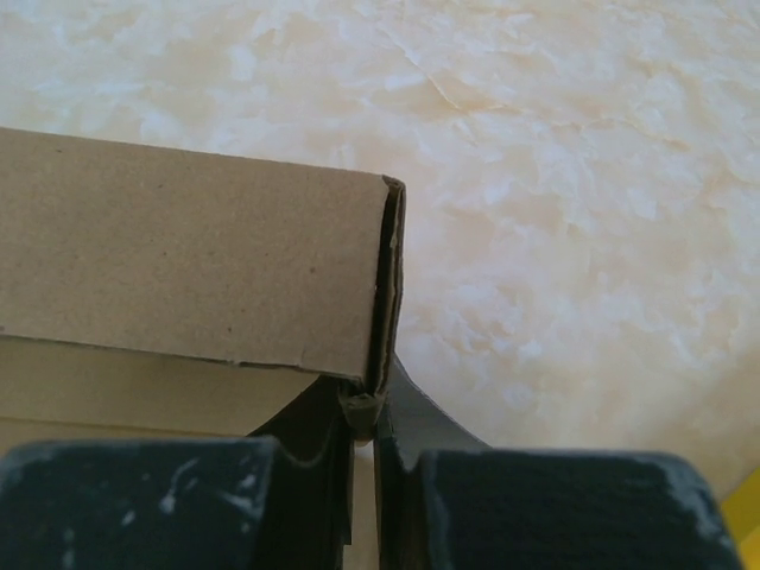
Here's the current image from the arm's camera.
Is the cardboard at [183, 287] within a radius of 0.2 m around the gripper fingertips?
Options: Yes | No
Yes
